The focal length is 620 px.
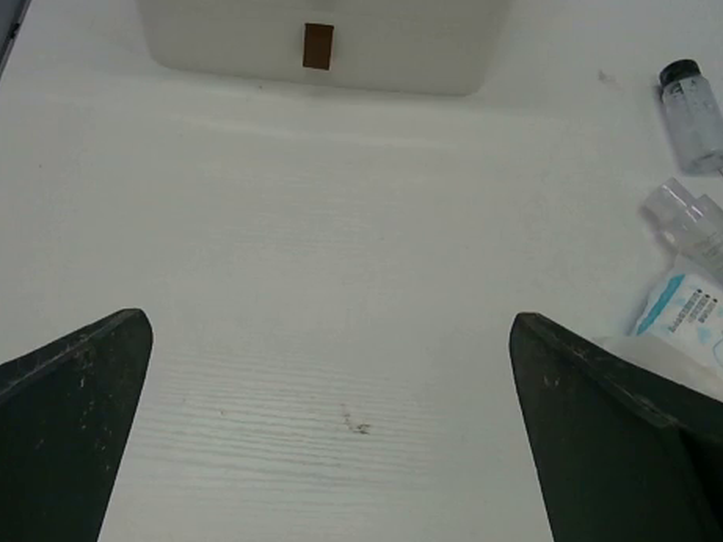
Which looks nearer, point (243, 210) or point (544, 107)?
point (243, 210)

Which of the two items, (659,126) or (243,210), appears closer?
(243,210)

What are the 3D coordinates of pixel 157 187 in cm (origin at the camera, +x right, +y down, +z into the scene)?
(-14.3, -5.9, 42.7)

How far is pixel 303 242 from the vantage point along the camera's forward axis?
0.420 meters

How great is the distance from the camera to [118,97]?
45.4cm

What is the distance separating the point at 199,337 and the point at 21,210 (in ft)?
0.512

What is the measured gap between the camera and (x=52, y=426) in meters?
0.102

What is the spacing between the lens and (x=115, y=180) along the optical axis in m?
0.426

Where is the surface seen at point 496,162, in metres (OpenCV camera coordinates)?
(0.102, -0.083, 0.462)

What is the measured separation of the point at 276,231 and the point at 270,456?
149mm

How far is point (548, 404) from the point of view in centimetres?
12.4

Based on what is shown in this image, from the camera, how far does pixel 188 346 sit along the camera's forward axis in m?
0.383

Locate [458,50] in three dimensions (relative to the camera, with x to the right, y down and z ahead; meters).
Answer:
(0.070, -0.159, 0.437)

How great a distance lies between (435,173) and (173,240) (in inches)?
7.61

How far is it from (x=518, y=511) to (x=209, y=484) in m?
0.180

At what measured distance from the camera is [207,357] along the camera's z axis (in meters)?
0.382

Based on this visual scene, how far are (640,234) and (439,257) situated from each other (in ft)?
0.503

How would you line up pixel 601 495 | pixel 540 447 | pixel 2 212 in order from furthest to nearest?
1. pixel 2 212
2. pixel 540 447
3. pixel 601 495

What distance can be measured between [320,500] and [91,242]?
0.224 metres

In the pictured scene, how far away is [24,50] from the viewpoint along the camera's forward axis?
465 millimetres

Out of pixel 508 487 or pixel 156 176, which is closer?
pixel 508 487

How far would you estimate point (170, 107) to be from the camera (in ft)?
1.491

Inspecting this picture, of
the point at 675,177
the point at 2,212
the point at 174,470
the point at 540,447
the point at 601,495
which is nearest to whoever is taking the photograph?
the point at 601,495
